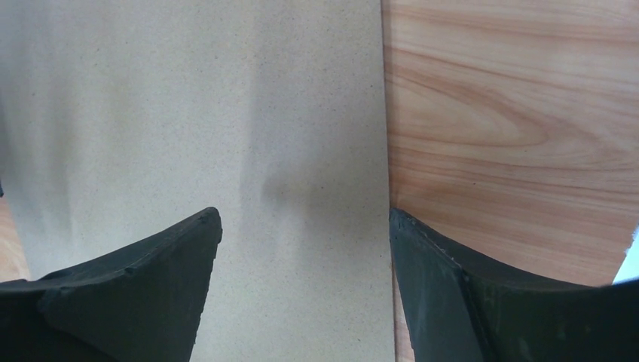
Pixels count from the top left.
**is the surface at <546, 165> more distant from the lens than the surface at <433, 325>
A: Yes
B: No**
A

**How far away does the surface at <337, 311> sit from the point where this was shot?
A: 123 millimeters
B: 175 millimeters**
B

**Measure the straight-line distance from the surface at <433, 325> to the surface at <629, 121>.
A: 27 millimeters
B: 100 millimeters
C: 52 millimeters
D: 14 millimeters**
B

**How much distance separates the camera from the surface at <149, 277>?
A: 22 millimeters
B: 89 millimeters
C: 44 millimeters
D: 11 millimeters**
B

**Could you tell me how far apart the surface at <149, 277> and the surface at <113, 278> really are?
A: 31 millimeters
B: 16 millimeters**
B

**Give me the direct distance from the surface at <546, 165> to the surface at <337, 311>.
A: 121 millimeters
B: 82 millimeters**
A

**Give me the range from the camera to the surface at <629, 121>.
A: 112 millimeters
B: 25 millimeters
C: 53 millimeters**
A

